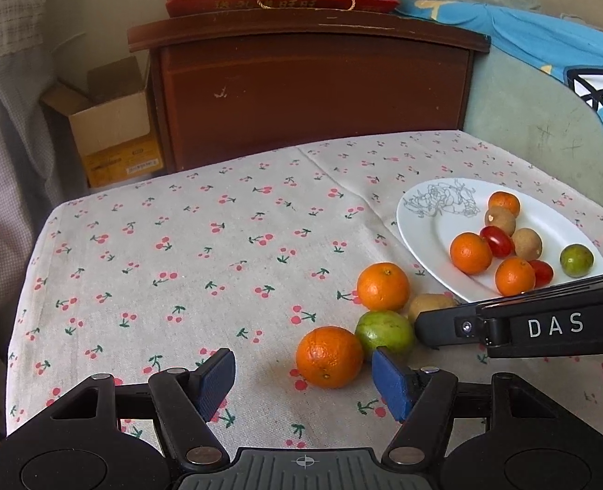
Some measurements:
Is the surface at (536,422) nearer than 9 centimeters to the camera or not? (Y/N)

Y.

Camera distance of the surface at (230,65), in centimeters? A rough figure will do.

About 34 centimeters.

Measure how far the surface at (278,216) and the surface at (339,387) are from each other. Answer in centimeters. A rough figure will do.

I get 16 centimeters.

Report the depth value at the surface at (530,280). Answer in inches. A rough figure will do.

8 inches from the camera.

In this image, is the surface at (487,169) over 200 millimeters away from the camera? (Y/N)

Y.

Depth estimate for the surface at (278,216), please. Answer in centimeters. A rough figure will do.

The camera is 29 centimeters from the surface at (278,216).

